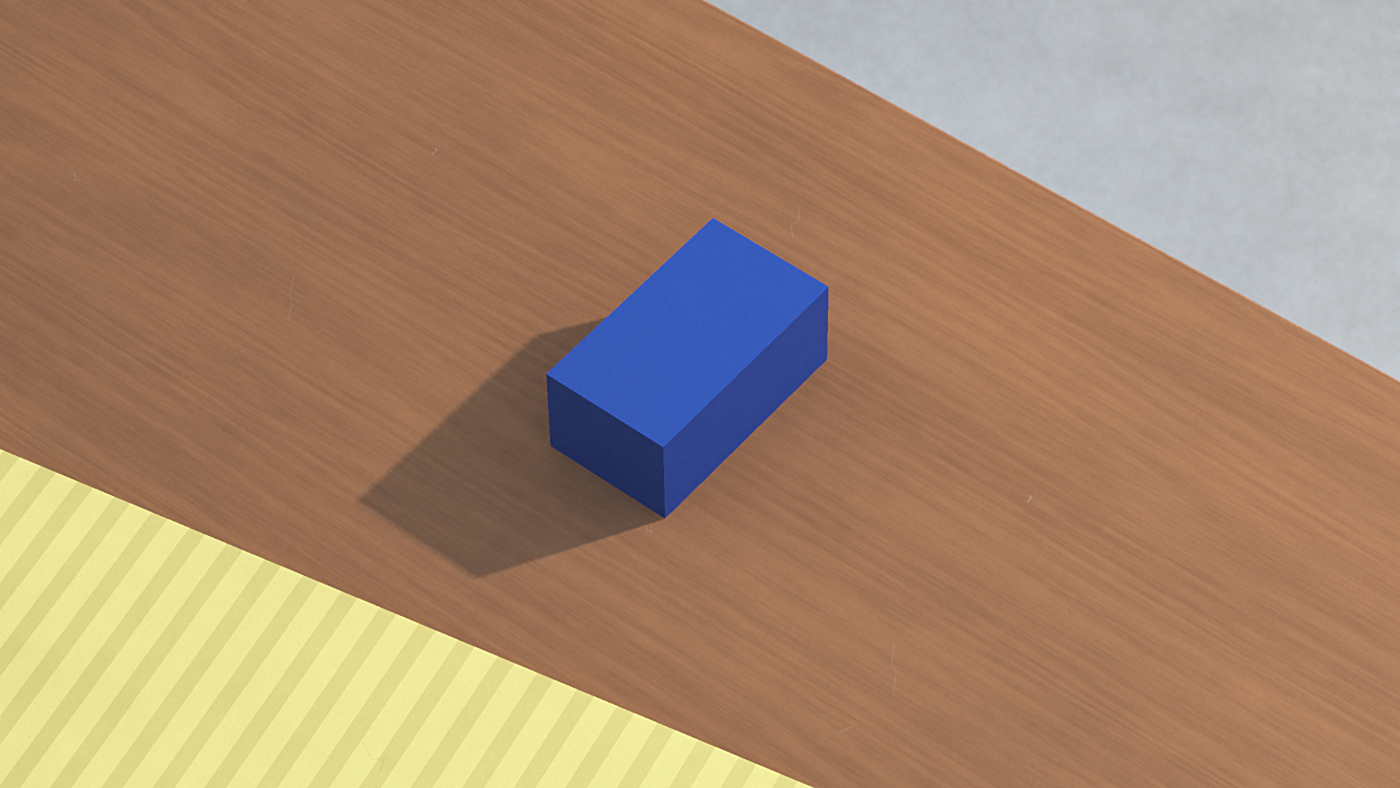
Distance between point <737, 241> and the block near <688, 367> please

The real-world distance between point <737, 241> and the block near <688, 367> is approximately 3.8 cm.

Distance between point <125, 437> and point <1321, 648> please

The real-world distance between point <125, 437> and point <1321, 648> is approximately 26.9 cm.

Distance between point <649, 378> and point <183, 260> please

The real-world distance between point <649, 378> and point <183, 260> is approximately 12.5 cm.

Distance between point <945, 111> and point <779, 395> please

The real-world distance between point <945, 111> and point <779, 395> is approximately 106.7 cm.

